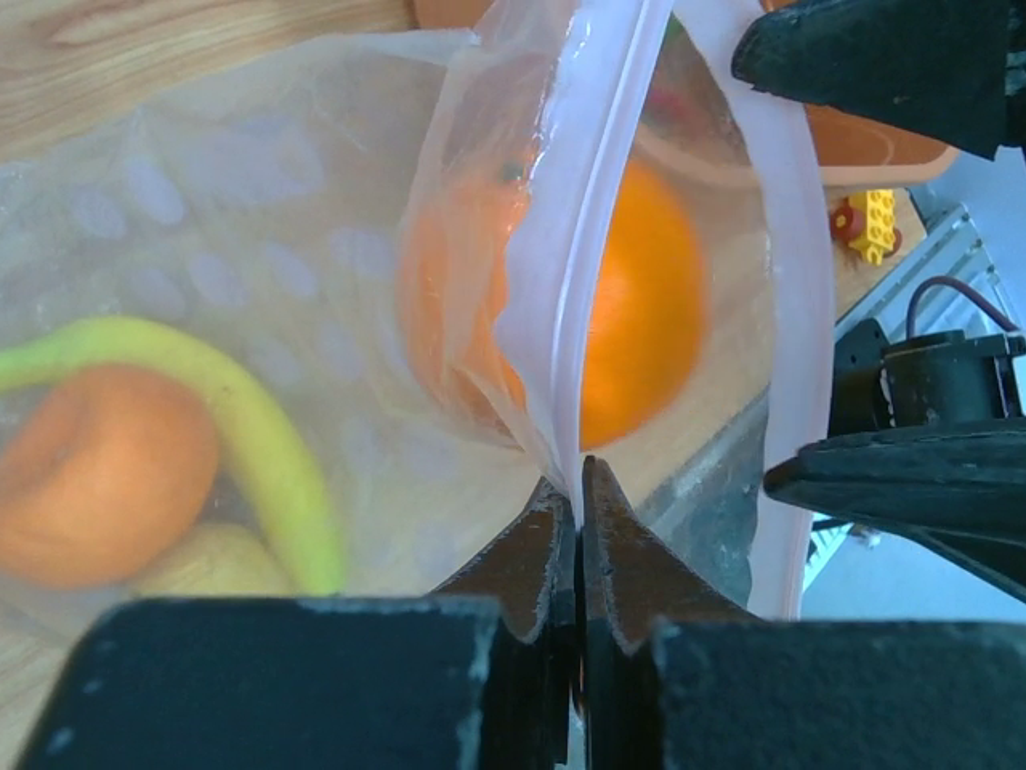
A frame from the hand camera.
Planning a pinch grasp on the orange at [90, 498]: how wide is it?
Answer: 7.6 centimeters
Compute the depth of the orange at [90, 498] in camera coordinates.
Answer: 27.7 centimeters
